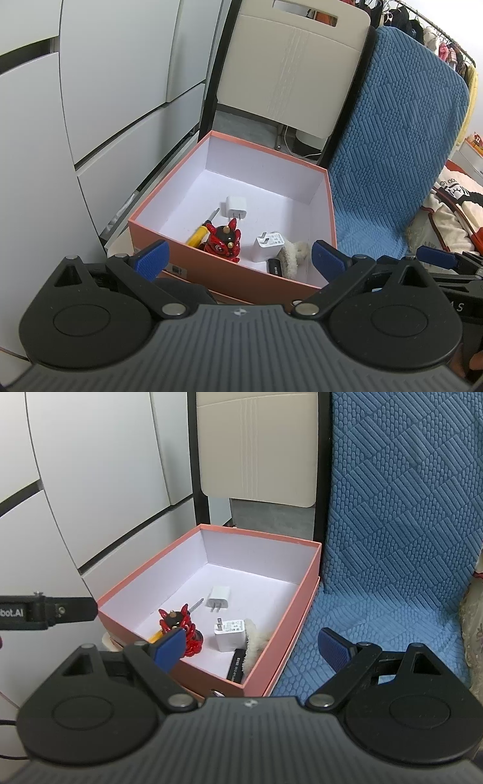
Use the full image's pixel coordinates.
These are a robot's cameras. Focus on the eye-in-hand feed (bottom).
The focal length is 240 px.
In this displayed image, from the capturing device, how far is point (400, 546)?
40.2 centimetres

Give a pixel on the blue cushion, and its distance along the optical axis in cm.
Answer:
(394, 535), 39.8 cm

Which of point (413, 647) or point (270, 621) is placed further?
point (270, 621)

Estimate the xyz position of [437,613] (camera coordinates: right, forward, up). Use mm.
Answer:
(438, 412, -65)

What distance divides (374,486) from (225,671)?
426 millimetres

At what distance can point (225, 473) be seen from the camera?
515 millimetres

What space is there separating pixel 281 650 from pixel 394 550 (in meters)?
0.304

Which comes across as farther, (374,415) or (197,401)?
(197,401)

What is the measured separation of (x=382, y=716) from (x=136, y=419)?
710 mm

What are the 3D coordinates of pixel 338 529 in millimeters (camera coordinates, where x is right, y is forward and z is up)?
(191, 442, 114)

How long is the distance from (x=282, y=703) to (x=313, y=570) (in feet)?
1.370

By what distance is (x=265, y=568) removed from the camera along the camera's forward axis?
56.9cm

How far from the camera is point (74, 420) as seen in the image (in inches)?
13.07

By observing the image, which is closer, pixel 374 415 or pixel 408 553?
pixel 374 415

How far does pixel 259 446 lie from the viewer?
43.4 cm

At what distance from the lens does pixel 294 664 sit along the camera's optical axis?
39.9 cm

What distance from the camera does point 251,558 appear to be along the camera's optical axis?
0.570 m

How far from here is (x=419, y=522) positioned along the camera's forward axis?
0.357 meters
